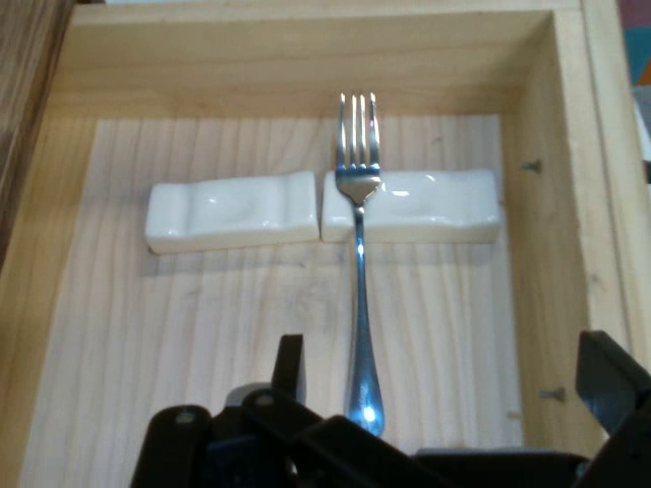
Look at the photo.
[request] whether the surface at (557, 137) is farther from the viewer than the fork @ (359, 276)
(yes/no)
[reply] no
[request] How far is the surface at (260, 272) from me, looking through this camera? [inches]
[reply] 14.8 in
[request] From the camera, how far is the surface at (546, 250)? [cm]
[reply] 31.4 cm
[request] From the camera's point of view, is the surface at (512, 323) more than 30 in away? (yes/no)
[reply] no
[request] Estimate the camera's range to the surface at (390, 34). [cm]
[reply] 34.4 cm
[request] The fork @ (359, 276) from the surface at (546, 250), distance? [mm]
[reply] 103 mm
